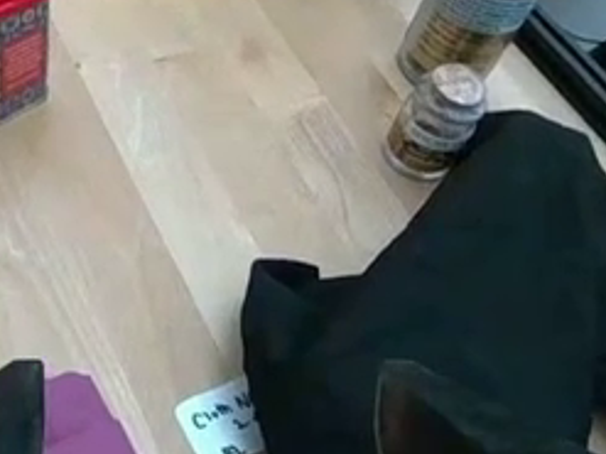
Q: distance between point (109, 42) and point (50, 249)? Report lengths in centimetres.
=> It's about 16.1cm.
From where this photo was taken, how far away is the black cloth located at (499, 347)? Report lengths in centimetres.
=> Roughly 38.5cm.
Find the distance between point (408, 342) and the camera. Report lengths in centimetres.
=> About 36.2cm.
